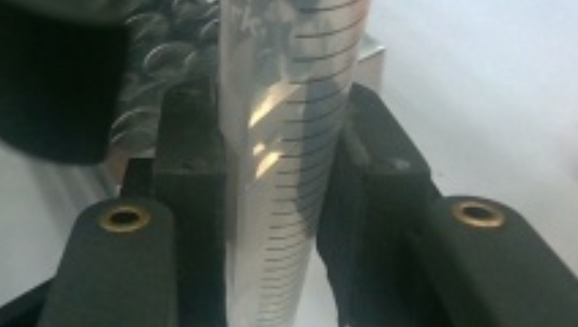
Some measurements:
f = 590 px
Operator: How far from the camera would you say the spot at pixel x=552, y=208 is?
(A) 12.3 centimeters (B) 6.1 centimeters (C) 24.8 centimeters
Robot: C
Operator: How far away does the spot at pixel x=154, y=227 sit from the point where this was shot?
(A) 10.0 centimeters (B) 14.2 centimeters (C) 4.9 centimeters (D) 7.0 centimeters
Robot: D
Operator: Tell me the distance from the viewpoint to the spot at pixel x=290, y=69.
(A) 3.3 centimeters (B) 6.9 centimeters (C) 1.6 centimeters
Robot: B
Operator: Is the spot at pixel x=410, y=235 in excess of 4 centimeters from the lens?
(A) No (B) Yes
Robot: B
